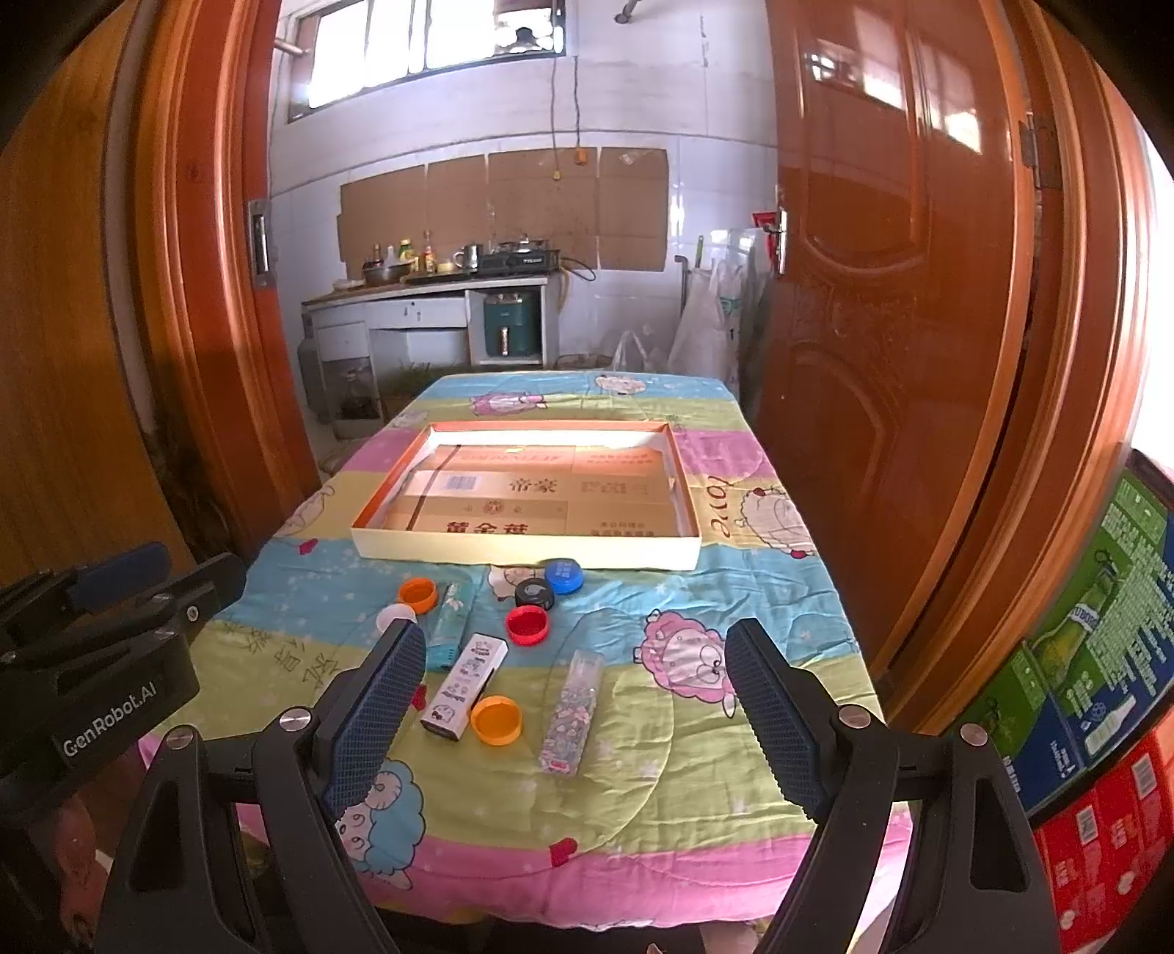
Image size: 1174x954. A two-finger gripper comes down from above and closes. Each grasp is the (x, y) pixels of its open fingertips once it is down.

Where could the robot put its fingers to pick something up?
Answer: [[433, 689], [535, 731]]

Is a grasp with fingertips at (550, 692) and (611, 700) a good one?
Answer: Yes

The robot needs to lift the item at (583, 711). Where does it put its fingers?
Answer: [[542, 704], [611, 718]]

